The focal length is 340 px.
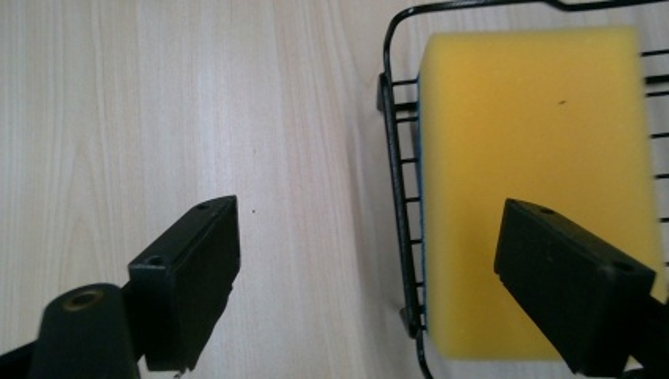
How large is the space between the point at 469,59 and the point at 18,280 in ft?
0.837

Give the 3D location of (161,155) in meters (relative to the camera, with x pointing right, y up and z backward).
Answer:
(-0.098, 0.019, -0.194)

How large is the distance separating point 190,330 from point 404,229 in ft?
0.312

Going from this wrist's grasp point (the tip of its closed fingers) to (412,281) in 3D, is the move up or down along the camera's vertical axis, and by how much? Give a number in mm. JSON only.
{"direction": "down", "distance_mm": 30}

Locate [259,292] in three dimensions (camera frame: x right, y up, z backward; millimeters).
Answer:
(-39, -55, -182)

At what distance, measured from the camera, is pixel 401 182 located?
0.463 feet

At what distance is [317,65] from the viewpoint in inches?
7.60

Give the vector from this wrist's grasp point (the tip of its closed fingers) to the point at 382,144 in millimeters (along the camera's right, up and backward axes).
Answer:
(17, 31, -73)

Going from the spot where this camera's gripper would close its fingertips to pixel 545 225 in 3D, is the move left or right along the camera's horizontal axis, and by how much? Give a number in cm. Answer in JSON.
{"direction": "right", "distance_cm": 3.8}

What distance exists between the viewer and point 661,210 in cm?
17.2

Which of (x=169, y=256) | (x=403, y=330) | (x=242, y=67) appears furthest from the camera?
(x=242, y=67)

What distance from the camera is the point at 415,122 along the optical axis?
0.186 metres

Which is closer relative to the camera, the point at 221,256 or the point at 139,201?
the point at 221,256

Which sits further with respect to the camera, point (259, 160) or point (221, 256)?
point (259, 160)

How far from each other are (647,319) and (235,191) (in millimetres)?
170

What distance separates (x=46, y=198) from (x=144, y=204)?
0.193 ft

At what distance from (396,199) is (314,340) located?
90mm

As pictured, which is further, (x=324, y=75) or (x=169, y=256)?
(x=324, y=75)

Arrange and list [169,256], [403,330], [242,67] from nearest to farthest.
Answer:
[169,256] → [403,330] → [242,67]

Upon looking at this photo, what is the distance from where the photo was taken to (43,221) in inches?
7.63

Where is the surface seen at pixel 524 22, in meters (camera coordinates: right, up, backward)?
(0.105, 0.091, -0.187)

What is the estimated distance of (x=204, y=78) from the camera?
19.7 centimetres

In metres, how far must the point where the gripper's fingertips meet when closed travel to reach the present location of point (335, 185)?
0.074

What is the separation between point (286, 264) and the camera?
0.182 m

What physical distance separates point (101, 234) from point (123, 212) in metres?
0.017

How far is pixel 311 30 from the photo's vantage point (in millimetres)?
196

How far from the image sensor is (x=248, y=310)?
0.594ft
